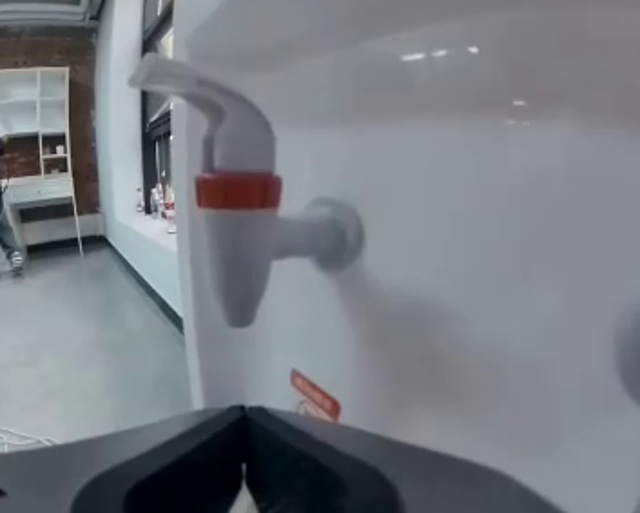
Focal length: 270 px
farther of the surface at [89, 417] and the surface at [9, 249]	The surface at [9, 249]
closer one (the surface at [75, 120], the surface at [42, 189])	The surface at [42, 189]
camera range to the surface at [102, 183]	2.10 metres
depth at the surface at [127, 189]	1.83 metres
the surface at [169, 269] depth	1.09 metres
